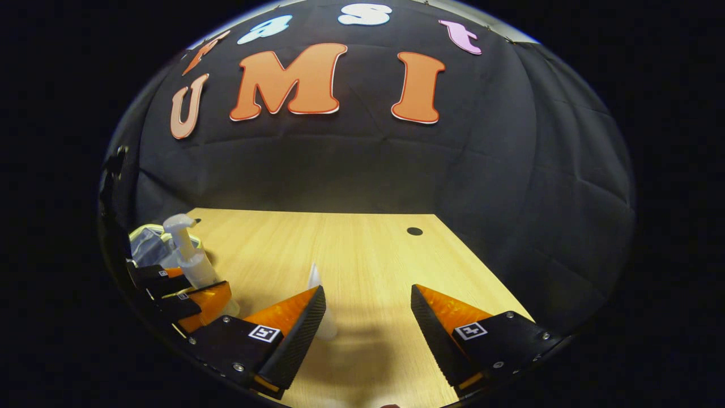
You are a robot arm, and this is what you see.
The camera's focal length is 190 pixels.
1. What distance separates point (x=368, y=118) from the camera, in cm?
48.1
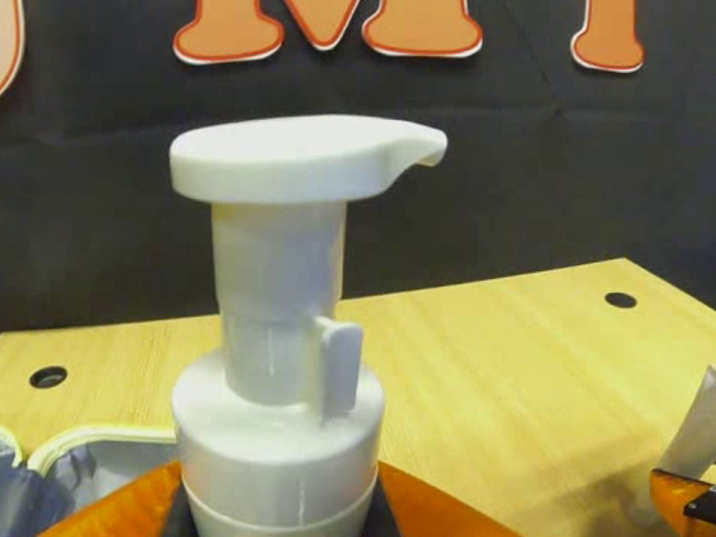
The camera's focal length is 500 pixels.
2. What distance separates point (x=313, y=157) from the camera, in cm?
6.2
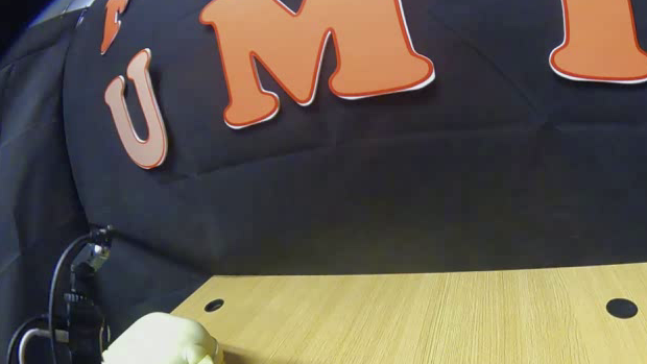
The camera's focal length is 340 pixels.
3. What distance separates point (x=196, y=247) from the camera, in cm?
82.6
